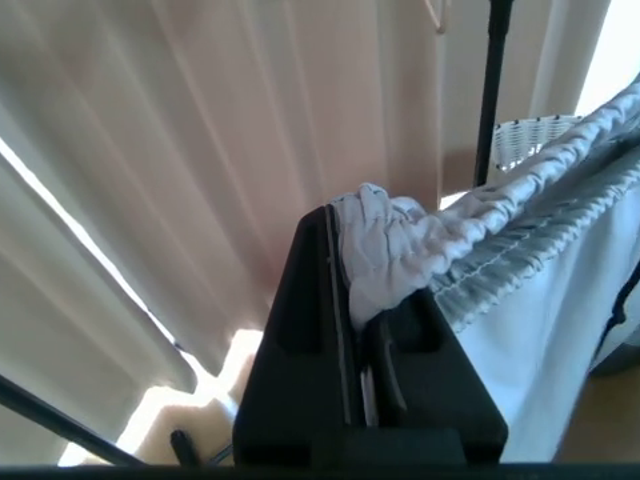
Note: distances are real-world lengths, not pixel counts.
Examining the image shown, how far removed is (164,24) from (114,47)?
8.2 centimetres

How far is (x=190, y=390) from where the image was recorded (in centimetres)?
109.9

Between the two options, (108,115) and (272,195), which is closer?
(108,115)

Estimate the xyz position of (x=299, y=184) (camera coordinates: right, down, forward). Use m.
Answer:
(-0.044, -0.118, 0.922)

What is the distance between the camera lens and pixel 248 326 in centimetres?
112.9

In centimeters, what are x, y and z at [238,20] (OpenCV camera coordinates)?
(-12.5, -33.4, 65.5)

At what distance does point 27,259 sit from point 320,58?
614mm

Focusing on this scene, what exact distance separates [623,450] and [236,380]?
0.852m

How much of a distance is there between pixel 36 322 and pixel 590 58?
1.547 metres

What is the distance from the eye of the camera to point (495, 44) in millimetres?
602

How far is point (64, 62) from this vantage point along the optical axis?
0.575 meters

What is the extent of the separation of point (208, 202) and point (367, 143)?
0.379 meters

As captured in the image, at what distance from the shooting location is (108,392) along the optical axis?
38.82 inches

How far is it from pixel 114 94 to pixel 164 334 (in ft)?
1.756

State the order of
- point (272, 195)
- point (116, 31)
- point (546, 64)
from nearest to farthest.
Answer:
point (116, 31)
point (272, 195)
point (546, 64)

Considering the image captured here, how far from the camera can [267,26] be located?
689 millimetres

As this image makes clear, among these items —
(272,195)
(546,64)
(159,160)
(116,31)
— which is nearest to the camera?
(116,31)

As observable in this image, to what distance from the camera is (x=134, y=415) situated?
3.517 ft

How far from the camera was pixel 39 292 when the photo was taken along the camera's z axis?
0.769 metres

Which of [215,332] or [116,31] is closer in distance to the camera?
[116,31]

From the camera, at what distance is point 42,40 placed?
54.8cm

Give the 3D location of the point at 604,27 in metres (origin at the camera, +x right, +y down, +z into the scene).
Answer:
(0.785, -0.587, 1.203)

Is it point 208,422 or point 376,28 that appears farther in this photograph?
point 208,422
